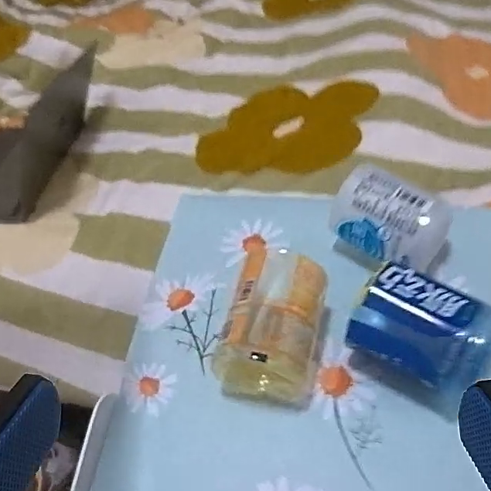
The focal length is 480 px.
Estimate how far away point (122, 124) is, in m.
0.85
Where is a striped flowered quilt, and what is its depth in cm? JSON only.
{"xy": [486, 86], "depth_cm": 79.5}
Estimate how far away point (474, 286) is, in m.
0.34
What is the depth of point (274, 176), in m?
0.69
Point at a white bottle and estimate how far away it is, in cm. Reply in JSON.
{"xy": [387, 219], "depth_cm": 31.8}
